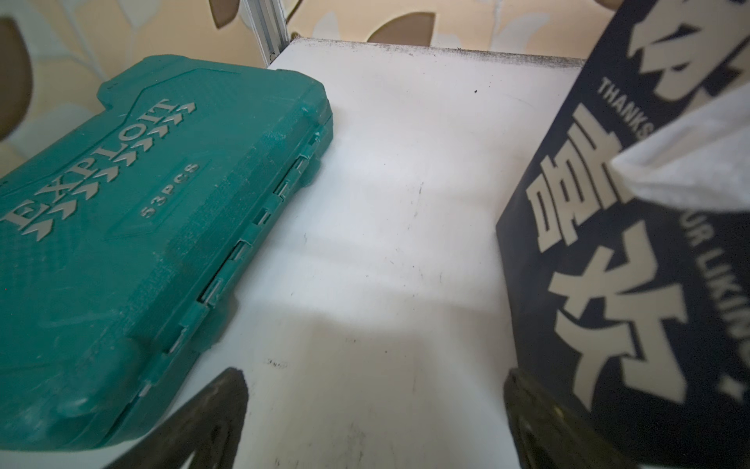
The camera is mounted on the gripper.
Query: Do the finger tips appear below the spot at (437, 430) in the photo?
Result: No.
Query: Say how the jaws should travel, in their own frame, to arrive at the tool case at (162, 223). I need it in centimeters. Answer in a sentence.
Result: It's 10.7 cm to the left, 3.3 cm up and 5.8 cm forward.
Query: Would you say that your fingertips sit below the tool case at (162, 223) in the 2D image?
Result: Yes.
